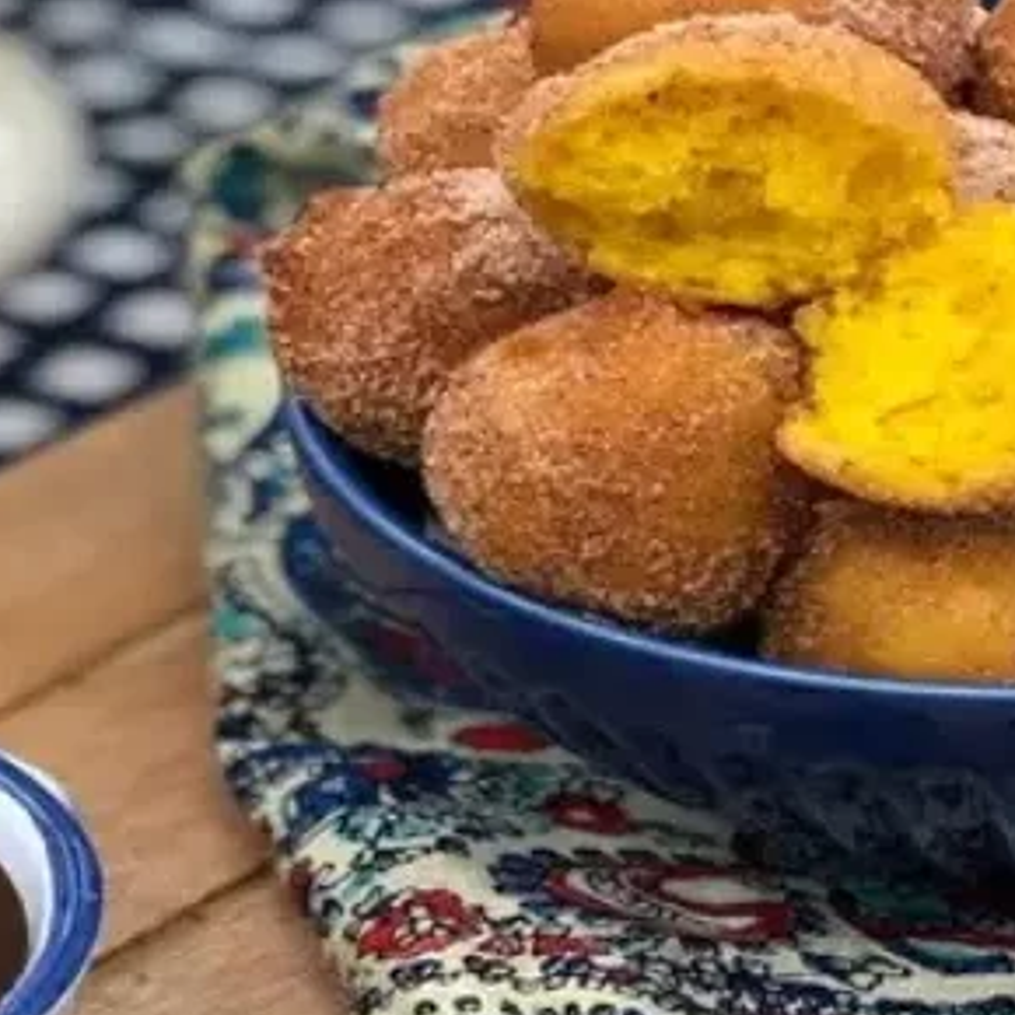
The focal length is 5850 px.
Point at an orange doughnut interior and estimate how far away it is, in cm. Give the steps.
Location: (729, 183)
Edge pixels: (512, 169), (950, 201)
Apparent span = sqrt((950 - 512)**2 + (201 - 169)**2) = 439 px
True span ~ 4.7 cm
Distance from the camera = focal length * true span / apparent span = 5850 * 4.7 / 439 = 62.6 cm
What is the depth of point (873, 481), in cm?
61.4
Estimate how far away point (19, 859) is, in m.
0.62
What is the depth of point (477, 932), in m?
0.65
